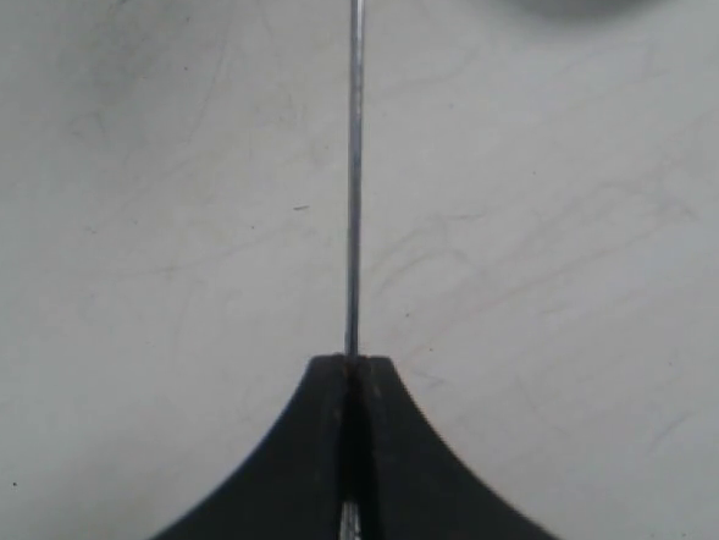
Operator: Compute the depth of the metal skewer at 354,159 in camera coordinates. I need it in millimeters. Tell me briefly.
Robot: In camera coordinates, the metal skewer at 354,159 has a depth of 171 millimeters.
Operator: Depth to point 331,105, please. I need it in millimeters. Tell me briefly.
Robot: Point 331,105 has a depth from the camera of 171 millimeters.
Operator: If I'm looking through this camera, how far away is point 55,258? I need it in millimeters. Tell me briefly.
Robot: In camera coordinates, point 55,258 has a depth of 200 millimeters.
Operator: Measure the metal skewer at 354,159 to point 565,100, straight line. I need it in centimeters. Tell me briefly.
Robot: Taking depth into account, the metal skewer at 354,159 and point 565,100 are 5.8 centimeters apart.
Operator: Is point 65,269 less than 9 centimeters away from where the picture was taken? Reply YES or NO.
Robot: NO
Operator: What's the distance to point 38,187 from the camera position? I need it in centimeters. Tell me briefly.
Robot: The range from the camera to point 38,187 is 19.7 centimeters.
